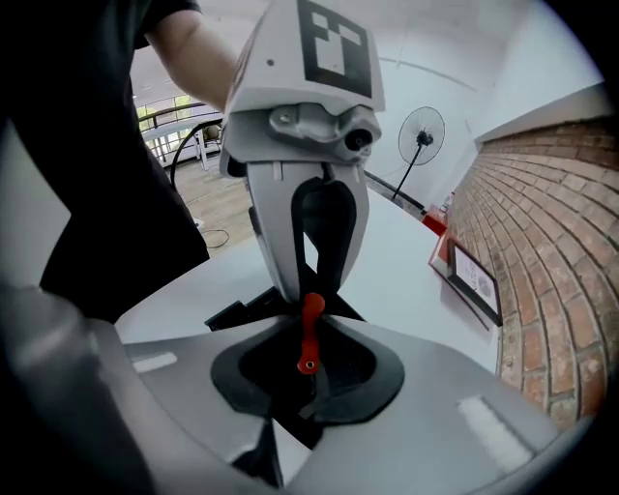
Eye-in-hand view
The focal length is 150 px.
What's the depth to the spot at pixel (x=369, y=239) (inches)? Digits only.
Answer: 12
The spot at pixel (x=413, y=261) closer than the spot at pixel (x=276, y=228)? (Y/N)
Answer: N.
I'd like the distance from the camera to the spot at pixel (x=287, y=218). (in inches) Digits only.
Answer: 4
What depth would a depth sensor at the camera report for the spot at pixel (x=290, y=298) (inches)? Digits only.
Answer: 4
